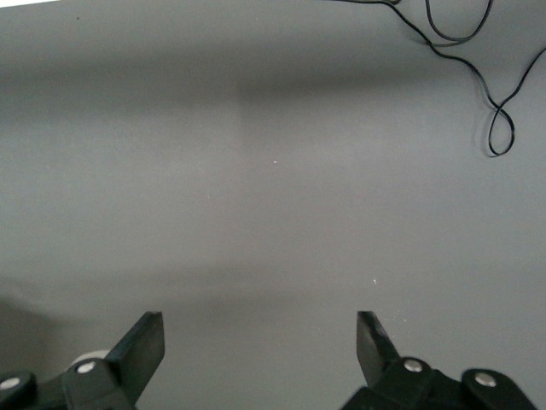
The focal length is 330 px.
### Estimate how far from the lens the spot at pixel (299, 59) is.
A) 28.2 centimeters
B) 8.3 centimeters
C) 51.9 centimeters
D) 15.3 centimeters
C) 51.9 centimeters

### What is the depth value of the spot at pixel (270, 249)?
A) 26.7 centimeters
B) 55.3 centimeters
B) 55.3 centimeters

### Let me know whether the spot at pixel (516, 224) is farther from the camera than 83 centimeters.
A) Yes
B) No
B) No

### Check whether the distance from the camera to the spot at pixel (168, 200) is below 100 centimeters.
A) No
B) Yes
B) Yes

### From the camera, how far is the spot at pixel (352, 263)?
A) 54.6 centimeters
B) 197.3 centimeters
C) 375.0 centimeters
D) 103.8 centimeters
A) 54.6 centimeters

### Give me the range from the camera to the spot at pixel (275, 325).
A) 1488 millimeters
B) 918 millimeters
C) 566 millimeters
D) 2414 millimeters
C) 566 millimeters

